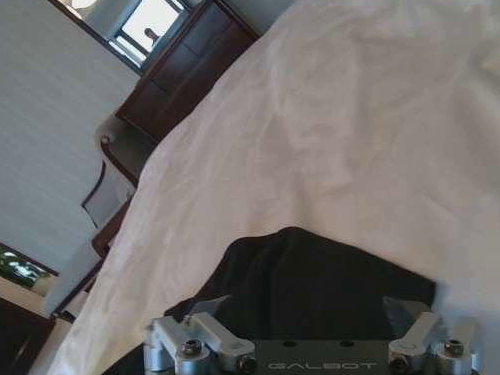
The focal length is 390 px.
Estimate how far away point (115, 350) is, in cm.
50.0
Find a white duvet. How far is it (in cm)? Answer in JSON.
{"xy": [419, 119], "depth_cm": 32.1}
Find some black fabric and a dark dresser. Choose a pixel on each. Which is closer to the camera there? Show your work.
Black fabric: pixel (295, 284), depth ≈ 30.5 cm
Dark dresser: pixel (212, 36), depth ≈ 269.0 cm
Depths: 30.5 < 269.0
Closer: black fabric
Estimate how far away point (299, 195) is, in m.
0.41
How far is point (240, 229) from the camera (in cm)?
46.4
